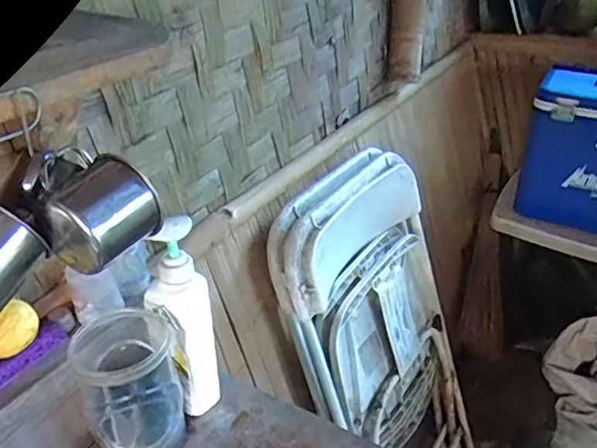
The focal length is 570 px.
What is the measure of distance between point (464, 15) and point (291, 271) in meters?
1.27

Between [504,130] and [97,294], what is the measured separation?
60.22 inches

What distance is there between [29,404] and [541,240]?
1283 mm

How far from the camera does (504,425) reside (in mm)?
1491

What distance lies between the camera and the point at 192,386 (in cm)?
65.3

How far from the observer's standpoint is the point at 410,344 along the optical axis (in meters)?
1.15

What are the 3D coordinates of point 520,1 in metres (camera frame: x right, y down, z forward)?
(0.668, -0.670, 1.719)

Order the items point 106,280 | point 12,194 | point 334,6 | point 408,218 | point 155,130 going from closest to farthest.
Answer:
point 12,194 < point 106,280 < point 155,130 < point 334,6 < point 408,218

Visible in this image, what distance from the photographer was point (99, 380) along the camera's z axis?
53.4 centimetres

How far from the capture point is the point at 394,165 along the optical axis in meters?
1.14

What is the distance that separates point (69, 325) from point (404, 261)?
70.5 centimetres

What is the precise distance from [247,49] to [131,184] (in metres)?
0.58

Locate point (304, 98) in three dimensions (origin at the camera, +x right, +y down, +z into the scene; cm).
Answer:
(1.1, -23.6, 107.6)

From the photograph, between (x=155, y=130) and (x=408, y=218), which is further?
(x=408, y=218)

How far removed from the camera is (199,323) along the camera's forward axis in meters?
0.62

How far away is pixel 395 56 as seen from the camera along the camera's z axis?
1294 millimetres

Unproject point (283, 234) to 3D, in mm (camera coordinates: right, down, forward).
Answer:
(-25, 17, 941)

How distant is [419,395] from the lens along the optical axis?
47.49 inches

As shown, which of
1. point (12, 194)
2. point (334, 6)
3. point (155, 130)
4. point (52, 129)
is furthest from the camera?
point (334, 6)

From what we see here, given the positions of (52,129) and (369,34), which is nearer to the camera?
(52,129)

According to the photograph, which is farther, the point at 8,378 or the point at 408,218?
the point at 408,218

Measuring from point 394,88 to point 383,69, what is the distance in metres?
0.06

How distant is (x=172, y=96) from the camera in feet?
2.60
